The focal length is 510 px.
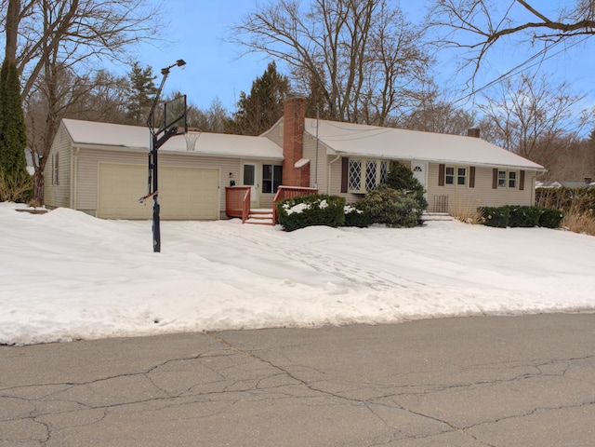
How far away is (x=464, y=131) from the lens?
48.4 meters

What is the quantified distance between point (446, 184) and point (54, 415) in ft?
76.4

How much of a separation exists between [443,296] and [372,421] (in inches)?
233

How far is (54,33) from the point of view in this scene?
88.0 ft

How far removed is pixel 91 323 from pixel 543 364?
544 centimetres

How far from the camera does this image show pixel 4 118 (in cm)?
1992

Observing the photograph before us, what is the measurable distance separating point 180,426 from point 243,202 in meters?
17.5

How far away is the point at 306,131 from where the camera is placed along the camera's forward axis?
2330 centimetres

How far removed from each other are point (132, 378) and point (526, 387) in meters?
3.75

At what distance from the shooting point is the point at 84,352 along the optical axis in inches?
217

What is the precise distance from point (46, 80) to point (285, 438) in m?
31.3

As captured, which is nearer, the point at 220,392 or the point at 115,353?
the point at 220,392

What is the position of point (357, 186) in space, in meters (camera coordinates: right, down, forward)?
(2.69, -1.64, 22.75)

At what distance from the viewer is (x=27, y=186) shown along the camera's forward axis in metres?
19.5

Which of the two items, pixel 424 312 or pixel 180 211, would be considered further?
pixel 180 211

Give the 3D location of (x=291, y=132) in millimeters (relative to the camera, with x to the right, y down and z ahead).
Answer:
(-274, -4113, 23047)

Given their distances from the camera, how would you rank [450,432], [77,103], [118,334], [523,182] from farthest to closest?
[77,103] > [523,182] > [118,334] > [450,432]

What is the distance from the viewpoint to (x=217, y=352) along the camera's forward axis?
5727 mm

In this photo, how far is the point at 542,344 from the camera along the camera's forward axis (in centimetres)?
662

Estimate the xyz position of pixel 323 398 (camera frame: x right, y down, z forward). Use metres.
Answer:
(0.22, 1.52, 4.44)

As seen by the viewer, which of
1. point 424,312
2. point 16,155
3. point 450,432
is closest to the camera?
point 450,432

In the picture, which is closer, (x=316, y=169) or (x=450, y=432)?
(x=450, y=432)

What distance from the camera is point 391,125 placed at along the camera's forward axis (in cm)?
3809
